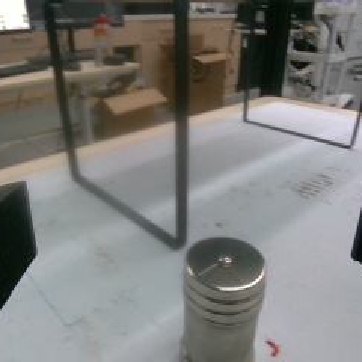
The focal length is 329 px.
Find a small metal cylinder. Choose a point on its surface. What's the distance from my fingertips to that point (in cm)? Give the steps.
Where the fingertips would meet: at (188, 203), depth ≈ 11.4 cm
Small metal cylinder: at (223, 298), depth ≈ 14.8 cm
Ahead = object depth − fingertip depth = 14.8 − 11.4 = 3.4 cm
Right of the fingertips ≈ 1.9 cm
Down from the fingertips ≈ 4.5 cm
Distance = √(ahead² + right² + down²) = √(3.4² + 1.9² + 4.5²) = 6.0 cm
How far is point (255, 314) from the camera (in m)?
0.16
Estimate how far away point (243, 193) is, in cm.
38.0
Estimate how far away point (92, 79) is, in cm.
33.6
